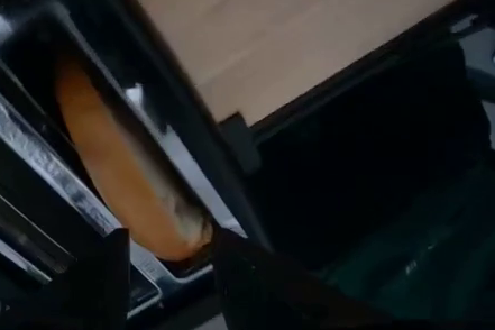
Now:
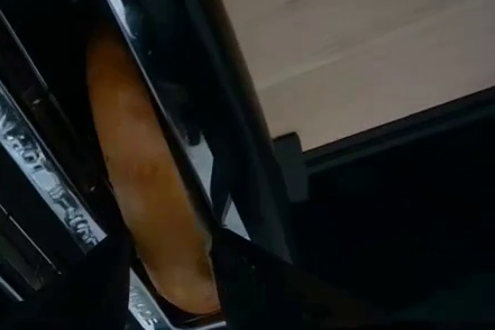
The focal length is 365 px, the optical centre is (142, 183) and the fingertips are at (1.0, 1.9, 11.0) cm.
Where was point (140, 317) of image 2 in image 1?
[149, 274]
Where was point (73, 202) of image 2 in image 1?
[86, 197]
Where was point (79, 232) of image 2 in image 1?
[97, 221]
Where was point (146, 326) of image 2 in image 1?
[154, 281]
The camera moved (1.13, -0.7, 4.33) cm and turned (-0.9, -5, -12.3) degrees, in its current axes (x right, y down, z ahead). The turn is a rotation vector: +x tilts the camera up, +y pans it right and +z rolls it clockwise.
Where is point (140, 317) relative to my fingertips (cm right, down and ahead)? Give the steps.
In image 1: (149, 274)
Lens distortion: small
With the camera's turn undone = (149, 274) rotated by (0.9, 5, 12.3) degrees = (162, 271)
Parallax in y = 271 - 317 = -46 px
Pixels from centre = 271 - 183 = 88 px
Depth = (focal length * move down - pixels from centre * move ahead) / parallax = (365 * (-0.7) - 88 * 4.33) / (-46) = (-255.5 - 381.04) / (-46) = -636.54 / (-46) = 13.8 cm
Right of the camera = (x - centre x) * depth / focal length = (140 - 142) * 13.8 / 365 = -0.1 cm
Down from the camera = (y - centre y) * depth / focal length = (317 - 183) * 13.8 / 365 = 5.1 cm
From the fingertips = (right, down, depth) - fingertips = (-0.1, 5.1, 13.8) - (1.0, 1.9, 11.0) = (-1.1, 3.2, 2.8) cm
Between the fingers? no
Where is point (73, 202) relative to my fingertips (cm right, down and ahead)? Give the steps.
In image 1: (86, 197)
Lens distortion: small
With the camera's turn undone = (86, 197) rotated by (0.9, 5, 12.3) degrees = (117, 182)
Parallax in x = 117 - 73 = 44 px
Pixels from centre = 117 - 142 = -25 px
Depth = (focal length * move right - pixels from centre * move ahead) / parallax = (365 * 1.13 - (-25) * 4.33) / 44 = (412.45 - (-108.25)) / 44 = 520.7 / 44 = 11.8 cm
Right of the camera = (x - centre x) * depth / focal length = (73 - 142) * 11.8 / 365 = -2.2 cm
Down from the camera = (y - centre y) * depth / focal length = (202 - 183) * 11.8 / 365 = 0.6 cm
From the fingertips = (right, down, depth) - fingertips = (-2.2, 0.6, 11.8) - (1.0, 1.9, 11.0) = (-3.2, -1.3, 0.8) cm
Between the fingers? maybe
